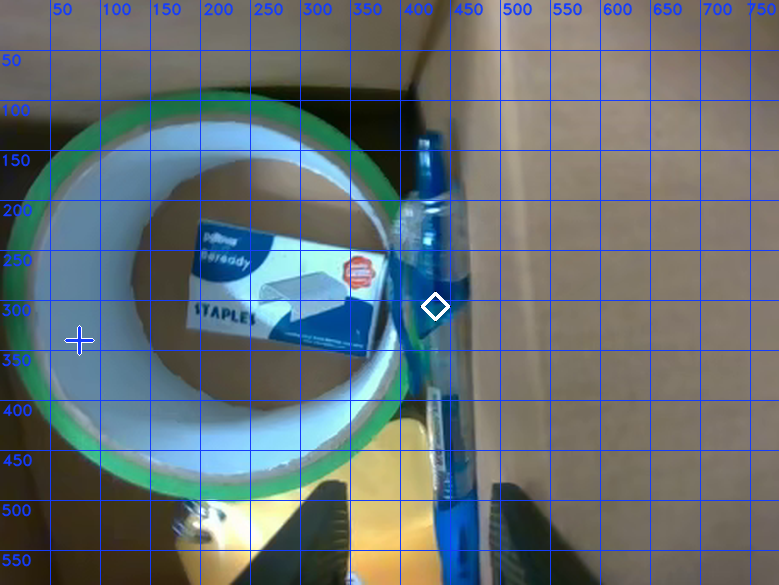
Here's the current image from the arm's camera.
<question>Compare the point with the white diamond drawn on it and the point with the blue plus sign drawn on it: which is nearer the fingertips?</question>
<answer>the point with the white diamond drawn on it</answer>
